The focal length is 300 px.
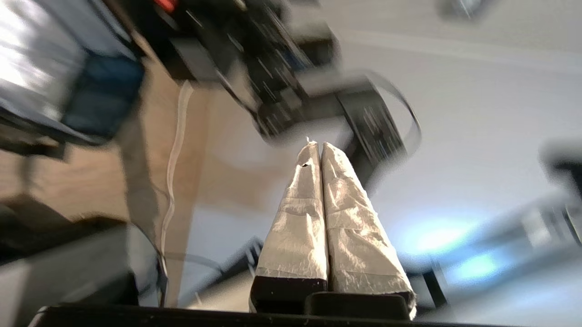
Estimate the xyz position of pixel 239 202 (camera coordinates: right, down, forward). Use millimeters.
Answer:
(-179, 131, 1058)

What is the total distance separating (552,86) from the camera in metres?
0.796

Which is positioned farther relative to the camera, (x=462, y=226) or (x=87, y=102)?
(x=462, y=226)

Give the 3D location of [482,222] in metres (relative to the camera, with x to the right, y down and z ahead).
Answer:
(0.534, 0.157, 0.817)

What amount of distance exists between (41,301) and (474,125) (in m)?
1.001

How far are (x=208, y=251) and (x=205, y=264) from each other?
4.4 cm

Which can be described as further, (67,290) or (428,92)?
(428,92)

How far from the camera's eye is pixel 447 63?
86.2 centimetres

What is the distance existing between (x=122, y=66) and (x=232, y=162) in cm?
53.2

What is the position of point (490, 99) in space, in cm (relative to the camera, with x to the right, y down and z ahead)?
(56.3, -18.5, 83.0)

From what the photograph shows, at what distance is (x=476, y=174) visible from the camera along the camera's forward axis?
0.827 meters

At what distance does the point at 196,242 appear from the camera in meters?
1.087

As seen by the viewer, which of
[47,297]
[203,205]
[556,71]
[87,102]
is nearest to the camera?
[47,297]

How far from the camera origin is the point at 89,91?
1.911ft

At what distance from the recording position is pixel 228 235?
3.481ft

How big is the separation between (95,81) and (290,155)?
1.966 feet

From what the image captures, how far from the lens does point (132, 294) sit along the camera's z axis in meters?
0.557

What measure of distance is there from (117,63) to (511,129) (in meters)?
0.984

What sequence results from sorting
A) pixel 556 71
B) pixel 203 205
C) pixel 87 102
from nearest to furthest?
pixel 87 102, pixel 556 71, pixel 203 205

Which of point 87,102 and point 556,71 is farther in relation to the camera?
point 556,71

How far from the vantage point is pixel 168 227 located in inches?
39.15

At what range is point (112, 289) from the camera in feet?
1.671

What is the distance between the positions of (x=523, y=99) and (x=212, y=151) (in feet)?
3.201
